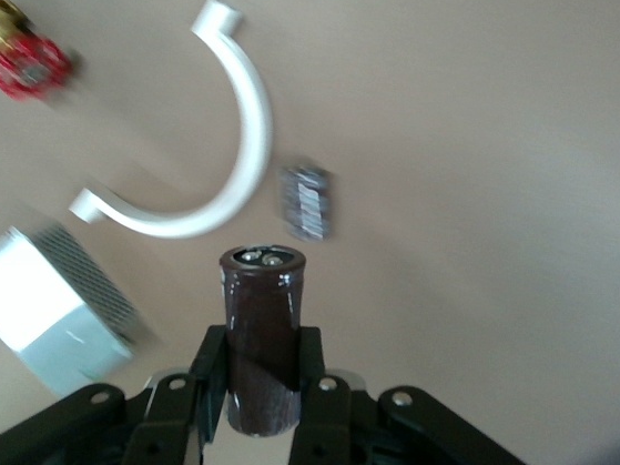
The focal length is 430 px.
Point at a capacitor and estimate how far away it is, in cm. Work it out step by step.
Position in the image: (262, 275)
Endpoints: (262, 245), (262, 435)
Size in pixels = 435 - 245 = 190 px
Actual size ≈ 6.7 cm
Depth = focal length · actual size / size in pixels = 430 · 6.7 / 190 = 15.2 cm
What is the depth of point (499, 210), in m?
0.302
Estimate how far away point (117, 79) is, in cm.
32.3
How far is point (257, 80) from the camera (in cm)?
30.3
